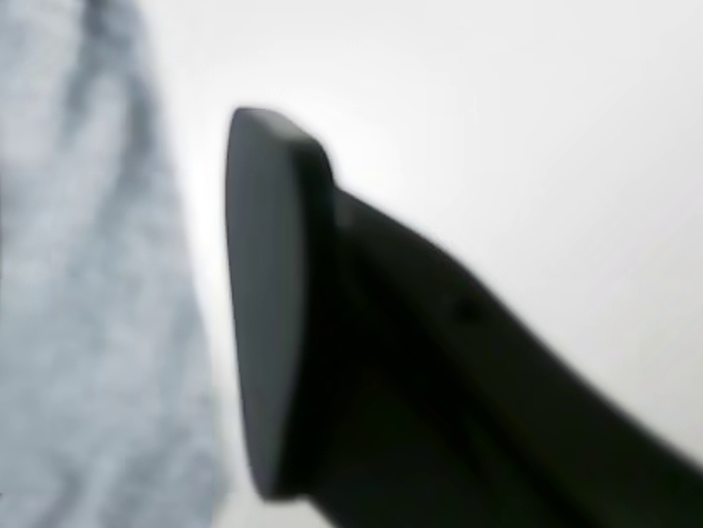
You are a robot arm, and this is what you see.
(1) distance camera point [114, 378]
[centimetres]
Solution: About 26.7 centimetres from the camera.
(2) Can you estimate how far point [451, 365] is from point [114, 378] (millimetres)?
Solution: I get 207 millimetres.
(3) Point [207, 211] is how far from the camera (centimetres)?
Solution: Roughly 30.2 centimetres from the viewpoint.
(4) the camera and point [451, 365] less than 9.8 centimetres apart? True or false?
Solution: true
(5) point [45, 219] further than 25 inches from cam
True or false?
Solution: false
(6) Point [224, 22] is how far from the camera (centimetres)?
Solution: Point [224, 22] sits about 32.7 centimetres away.
